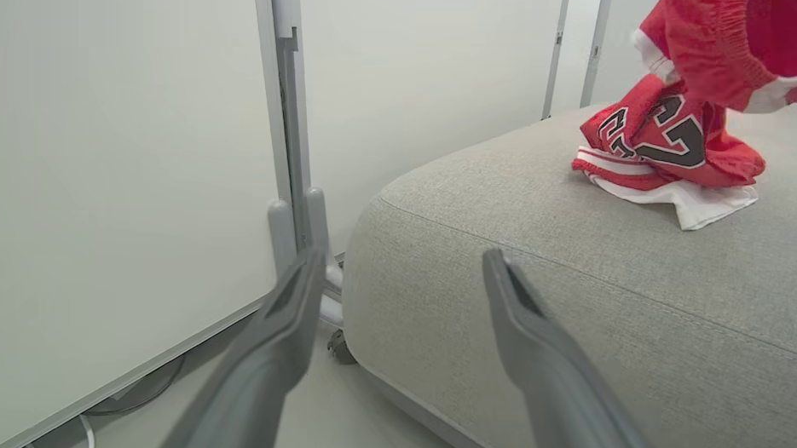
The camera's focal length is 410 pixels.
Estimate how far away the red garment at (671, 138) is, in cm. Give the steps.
Real size ≈ 16.5 cm
Edges: (590, 118), (763, 161)
Size in pixels = sqrt((763 - 590)^2 + (161 - 118)^2) = 178 px
Distance = focal length * real size / size in pixels = 410 * 16.5 / 178 = 38.0 cm
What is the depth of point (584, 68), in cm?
138.5
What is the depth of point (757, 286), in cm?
29.2
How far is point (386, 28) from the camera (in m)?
0.755
